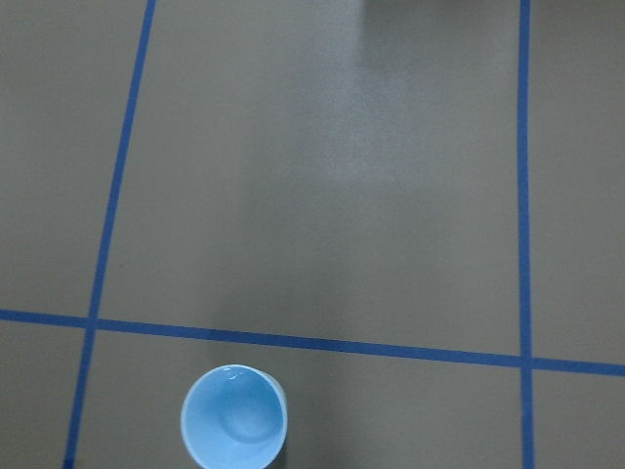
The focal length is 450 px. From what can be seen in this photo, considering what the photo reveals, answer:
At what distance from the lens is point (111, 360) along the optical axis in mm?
422

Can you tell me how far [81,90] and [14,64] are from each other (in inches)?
3.48

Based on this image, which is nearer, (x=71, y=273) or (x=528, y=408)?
(x=528, y=408)

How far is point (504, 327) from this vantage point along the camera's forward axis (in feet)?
1.340

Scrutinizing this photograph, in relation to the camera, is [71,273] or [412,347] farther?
[71,273]

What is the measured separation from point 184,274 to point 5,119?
0.874ft

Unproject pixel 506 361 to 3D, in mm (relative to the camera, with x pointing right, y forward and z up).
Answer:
(173, 402, -115)

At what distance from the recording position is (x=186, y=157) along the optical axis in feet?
1.512

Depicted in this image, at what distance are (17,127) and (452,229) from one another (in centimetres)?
46.5

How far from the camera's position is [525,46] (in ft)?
1.521

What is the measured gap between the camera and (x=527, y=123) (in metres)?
0.447

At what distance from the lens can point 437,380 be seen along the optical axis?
402mm

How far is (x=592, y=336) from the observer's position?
15.84 inches

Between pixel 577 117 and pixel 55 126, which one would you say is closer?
pixel 577 117

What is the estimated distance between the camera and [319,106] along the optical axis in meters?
0.463

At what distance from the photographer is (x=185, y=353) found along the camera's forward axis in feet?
1.375

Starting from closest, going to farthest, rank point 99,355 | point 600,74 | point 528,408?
point 528,408
point 99,355
point 600,74

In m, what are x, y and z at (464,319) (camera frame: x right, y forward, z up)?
(0.139, 0.412, -0.080)

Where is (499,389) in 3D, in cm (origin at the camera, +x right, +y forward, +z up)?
(16.5, 39.8, -13.8)

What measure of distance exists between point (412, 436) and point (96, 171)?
39.9cm

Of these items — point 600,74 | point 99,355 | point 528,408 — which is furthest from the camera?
point 600,74

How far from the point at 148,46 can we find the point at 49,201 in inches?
7.73

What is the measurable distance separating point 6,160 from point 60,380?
9.31 inches
